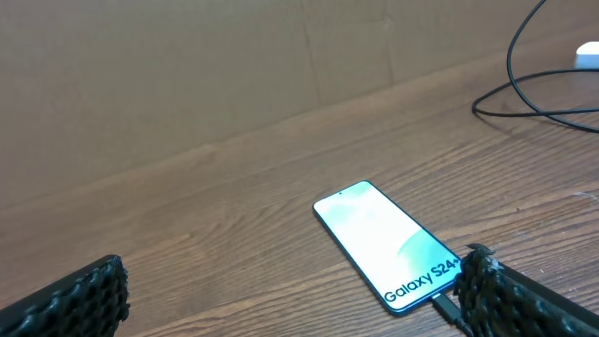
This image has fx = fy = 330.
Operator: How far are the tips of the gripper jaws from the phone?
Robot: Approximately 21.8 centimetres
